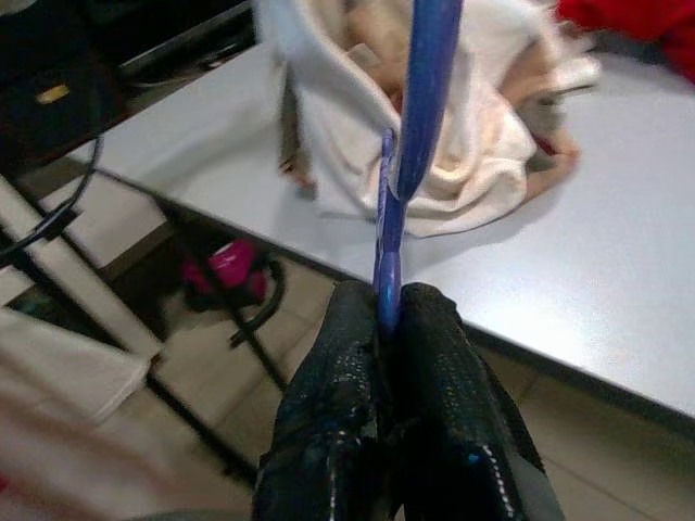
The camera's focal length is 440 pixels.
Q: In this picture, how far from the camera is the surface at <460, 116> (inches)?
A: 10.7in
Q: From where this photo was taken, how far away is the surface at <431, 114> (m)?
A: 0.069m
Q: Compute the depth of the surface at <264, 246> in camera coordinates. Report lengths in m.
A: 0.324m
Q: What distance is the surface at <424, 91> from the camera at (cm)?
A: 6.8cm
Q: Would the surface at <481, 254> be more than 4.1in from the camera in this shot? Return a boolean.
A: true
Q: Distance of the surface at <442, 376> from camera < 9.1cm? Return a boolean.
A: true
